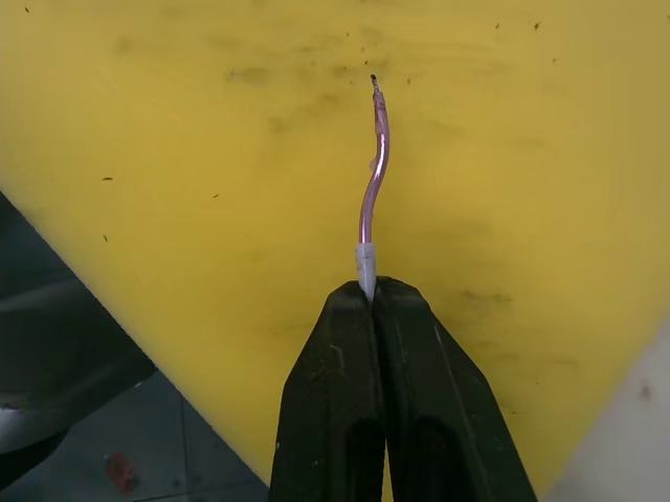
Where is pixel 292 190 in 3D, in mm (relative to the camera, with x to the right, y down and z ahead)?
(-11, -16, 110)

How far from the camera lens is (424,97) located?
118 mm

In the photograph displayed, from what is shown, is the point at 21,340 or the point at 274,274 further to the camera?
the point at 21,340

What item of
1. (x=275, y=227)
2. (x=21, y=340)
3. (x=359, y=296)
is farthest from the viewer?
(x=21, y=340)

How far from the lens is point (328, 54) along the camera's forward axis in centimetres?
12.0

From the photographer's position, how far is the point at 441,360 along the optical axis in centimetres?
6.9

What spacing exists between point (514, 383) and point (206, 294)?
79 mm

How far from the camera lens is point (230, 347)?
0.328ft

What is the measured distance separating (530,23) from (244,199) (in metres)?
0.10

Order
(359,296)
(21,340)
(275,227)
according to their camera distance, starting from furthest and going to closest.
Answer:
(21,340) → (275,227) → (359,296)

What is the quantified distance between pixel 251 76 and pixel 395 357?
3.56 inches

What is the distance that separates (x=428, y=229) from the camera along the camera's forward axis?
10.5 centimetres

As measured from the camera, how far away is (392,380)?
68 mm

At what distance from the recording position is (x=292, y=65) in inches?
4.70

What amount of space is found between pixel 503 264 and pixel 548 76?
6.0 centimetres

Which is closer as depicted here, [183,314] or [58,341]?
[183,314]

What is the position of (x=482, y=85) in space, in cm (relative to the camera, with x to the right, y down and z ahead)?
(4.3, -4.8, 11.9)

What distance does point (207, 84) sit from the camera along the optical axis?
0.385 feet

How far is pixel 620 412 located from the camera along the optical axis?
0.341 feet

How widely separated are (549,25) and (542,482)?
0.13m

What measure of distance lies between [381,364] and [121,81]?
4.17 inches

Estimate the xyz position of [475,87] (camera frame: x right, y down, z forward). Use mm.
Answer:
(41, -47, 119)

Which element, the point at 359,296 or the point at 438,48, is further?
the point at 438,48
